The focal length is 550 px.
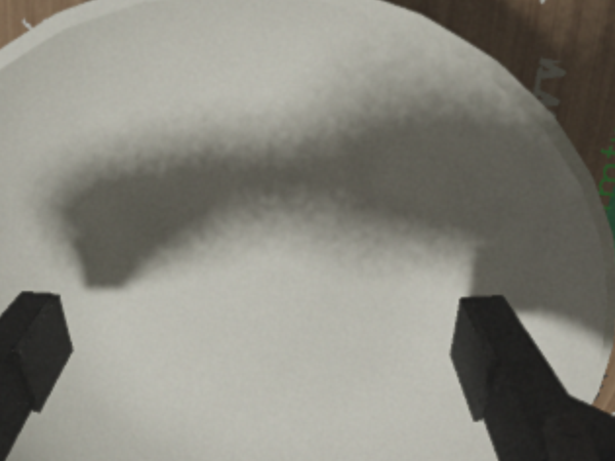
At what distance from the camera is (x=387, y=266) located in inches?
5.42

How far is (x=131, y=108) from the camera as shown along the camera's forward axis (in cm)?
10.9

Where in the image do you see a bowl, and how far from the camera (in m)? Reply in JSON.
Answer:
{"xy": [252, 268], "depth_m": 0.137}

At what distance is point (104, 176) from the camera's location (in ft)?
0.400

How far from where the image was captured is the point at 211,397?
0.156 metres

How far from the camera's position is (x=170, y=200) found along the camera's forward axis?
0.421 ft

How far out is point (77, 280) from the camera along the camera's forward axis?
137mm

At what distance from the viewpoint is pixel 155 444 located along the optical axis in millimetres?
160
